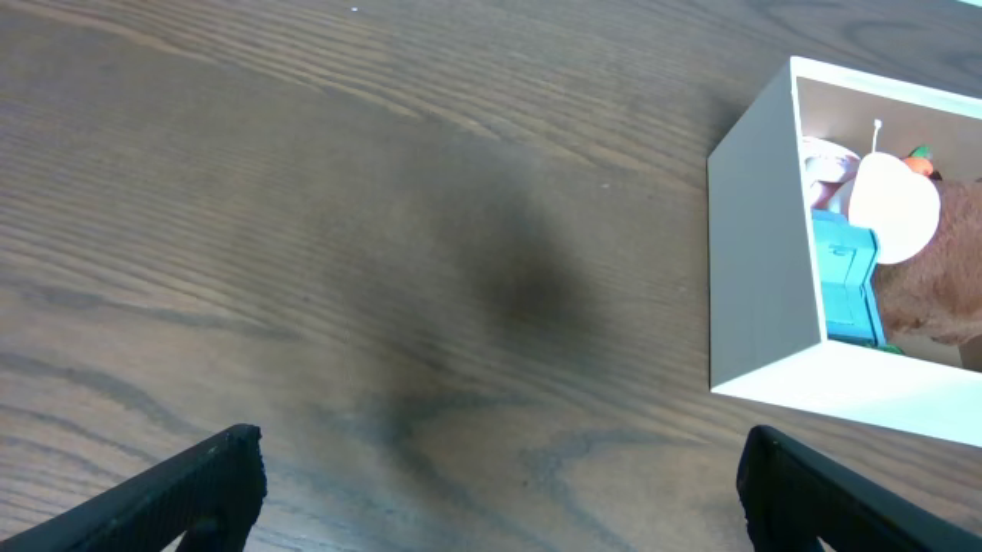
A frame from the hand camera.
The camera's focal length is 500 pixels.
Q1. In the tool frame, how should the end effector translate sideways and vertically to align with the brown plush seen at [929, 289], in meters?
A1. right 0.259, down 0.063

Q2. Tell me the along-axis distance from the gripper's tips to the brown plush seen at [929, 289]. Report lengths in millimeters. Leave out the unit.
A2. 191

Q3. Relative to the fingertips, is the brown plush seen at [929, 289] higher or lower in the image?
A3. higher

